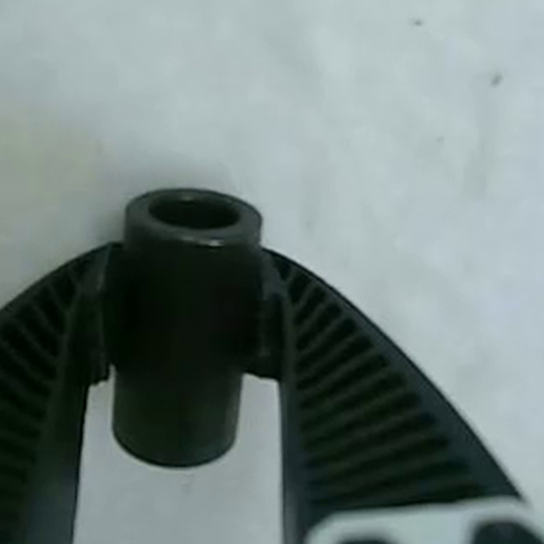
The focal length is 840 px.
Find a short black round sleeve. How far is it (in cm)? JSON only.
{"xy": [184, 340], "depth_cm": 11.8}
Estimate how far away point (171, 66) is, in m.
0.122
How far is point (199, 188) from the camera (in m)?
0.127
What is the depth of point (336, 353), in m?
0.105
